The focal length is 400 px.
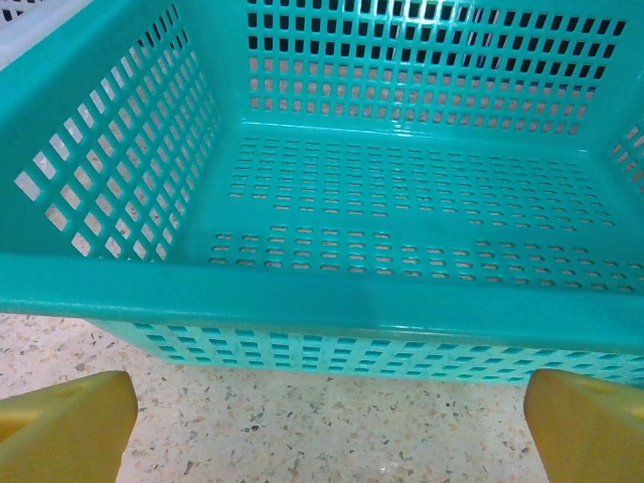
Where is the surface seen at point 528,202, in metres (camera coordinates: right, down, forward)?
(0.137, -0.029, 0.262)

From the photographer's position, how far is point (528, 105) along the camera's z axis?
294mm

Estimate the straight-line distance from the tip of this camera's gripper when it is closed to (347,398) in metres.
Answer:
0.084

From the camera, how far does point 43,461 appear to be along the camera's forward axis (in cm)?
6.7

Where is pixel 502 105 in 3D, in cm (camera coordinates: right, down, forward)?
(13.4, -10.5, 29.3)

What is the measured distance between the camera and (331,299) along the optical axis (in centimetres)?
8.6

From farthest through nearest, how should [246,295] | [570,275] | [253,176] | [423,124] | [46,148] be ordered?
[423,124]
[253,176]
[570,275]
[46,148]
[246,295]

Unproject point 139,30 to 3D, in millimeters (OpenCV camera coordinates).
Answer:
(-89, -104, 188)

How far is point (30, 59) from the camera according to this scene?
138 mm

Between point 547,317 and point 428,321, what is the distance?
0.027 metres

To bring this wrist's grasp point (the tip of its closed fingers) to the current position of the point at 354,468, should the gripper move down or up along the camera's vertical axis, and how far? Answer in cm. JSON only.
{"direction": "down", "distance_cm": 5.2}

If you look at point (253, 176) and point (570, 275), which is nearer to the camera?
point (570, 275)

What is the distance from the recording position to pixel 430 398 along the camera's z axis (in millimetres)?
173

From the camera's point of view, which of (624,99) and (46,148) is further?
(624,99)

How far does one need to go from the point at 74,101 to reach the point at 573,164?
320mm

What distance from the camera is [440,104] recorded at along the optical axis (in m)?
0.292

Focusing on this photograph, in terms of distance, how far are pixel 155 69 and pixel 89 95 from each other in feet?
0.194

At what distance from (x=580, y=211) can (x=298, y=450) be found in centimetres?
23.5

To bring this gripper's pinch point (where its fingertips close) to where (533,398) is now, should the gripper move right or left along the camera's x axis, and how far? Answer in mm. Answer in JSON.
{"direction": "right", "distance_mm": 48}

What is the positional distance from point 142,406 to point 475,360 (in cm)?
13.4

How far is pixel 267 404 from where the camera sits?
16.7 centimetres

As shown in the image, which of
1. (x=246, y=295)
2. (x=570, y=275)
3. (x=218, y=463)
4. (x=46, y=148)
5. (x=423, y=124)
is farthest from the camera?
(x=423, y=124)

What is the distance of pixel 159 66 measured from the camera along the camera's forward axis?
0.205m

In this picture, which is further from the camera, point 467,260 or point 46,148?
point 467,260

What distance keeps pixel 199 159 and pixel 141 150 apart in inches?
2.40

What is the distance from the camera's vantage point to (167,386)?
0.168m

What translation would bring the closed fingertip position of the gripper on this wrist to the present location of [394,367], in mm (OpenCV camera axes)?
(26, 12, 58)
